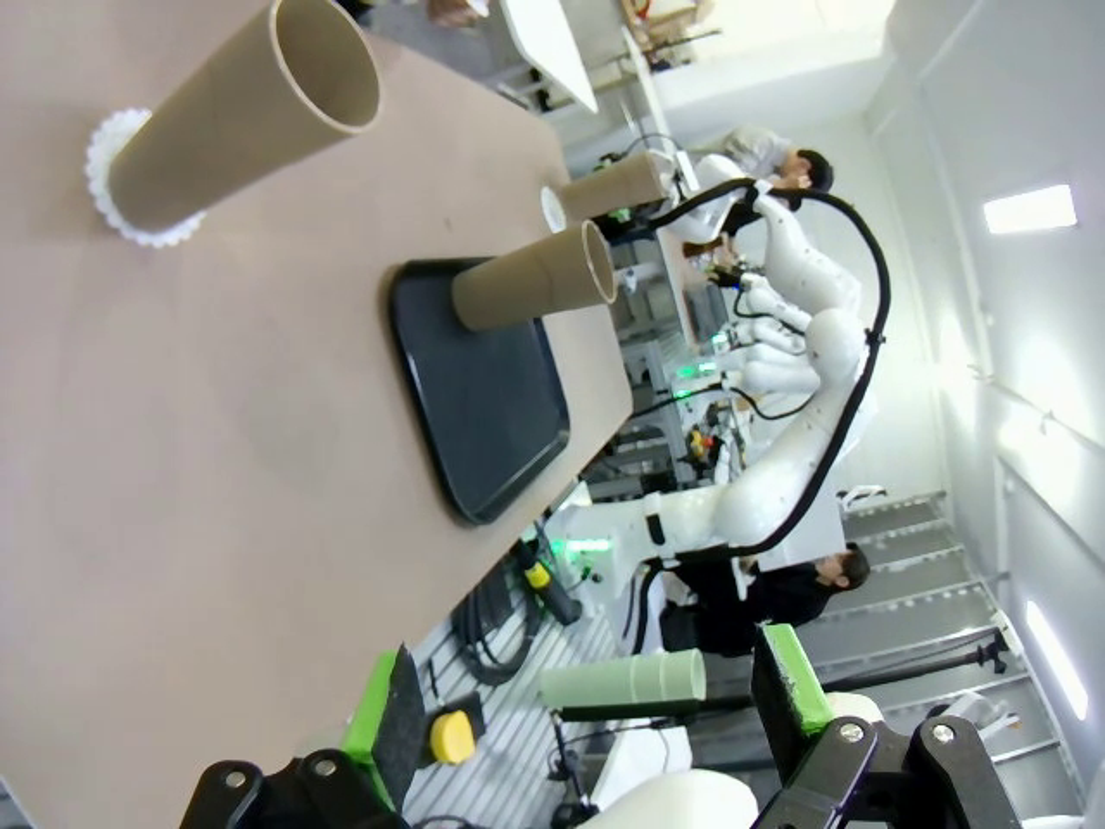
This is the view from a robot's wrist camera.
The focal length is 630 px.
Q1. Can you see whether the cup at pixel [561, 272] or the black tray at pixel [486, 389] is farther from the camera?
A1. The black tray.

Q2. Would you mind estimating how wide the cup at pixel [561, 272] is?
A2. 7.2 cm.

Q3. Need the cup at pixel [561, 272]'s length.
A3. 17.0 cm.

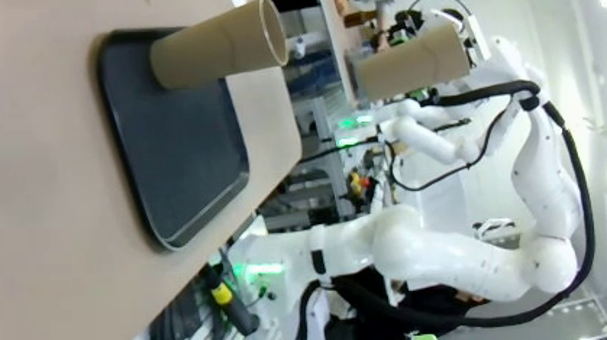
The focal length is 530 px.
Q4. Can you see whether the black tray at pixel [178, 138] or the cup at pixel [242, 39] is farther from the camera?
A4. The black tray.

